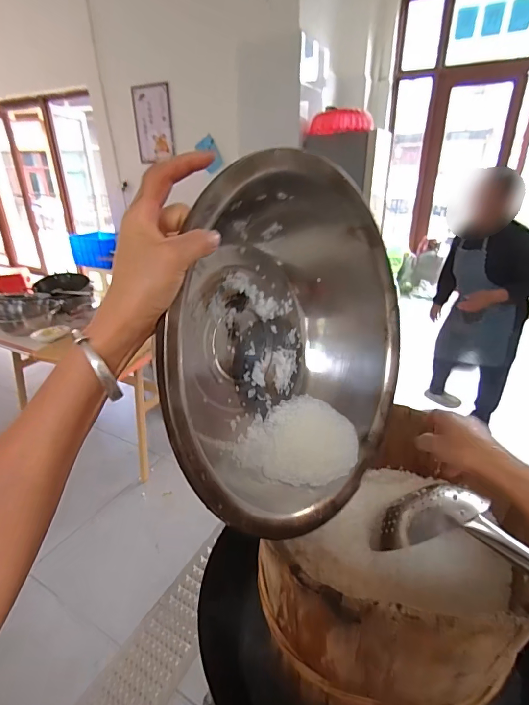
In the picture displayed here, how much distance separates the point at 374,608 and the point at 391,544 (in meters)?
0.167

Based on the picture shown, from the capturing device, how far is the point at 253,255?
0.562 meters

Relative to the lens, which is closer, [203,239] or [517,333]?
[203,239]

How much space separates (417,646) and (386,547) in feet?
0.523

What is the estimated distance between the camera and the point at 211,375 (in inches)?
20.21

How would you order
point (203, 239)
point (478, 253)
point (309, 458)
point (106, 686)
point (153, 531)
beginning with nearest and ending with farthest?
point (203, 239) < point (309, 458) < point (106, 686) < point (153, 531) < point (478, 253)

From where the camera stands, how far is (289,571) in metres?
0.438

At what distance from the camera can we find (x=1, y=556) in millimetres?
231

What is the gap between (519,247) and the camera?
1.928 metres

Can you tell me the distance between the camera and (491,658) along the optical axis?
0.422 meters

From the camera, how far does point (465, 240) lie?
2.038 m

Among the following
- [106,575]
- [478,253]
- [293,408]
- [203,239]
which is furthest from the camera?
[478,253]

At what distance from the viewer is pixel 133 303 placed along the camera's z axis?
0.885ft

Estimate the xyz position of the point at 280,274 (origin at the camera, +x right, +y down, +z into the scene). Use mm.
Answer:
(26, -122, 604)

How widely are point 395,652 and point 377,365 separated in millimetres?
366

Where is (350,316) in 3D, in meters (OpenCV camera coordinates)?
(0.140, -0.059, 0.628)

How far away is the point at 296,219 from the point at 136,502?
1.699 metres

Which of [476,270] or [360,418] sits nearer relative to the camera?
[360,418]

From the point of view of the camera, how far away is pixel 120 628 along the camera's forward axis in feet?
4.950

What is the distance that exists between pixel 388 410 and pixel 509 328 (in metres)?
1.902

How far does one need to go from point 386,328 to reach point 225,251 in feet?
0.921

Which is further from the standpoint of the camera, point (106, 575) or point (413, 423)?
point (106, 575)

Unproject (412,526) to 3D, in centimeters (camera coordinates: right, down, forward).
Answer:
(20.7, 24.3, 53.8)
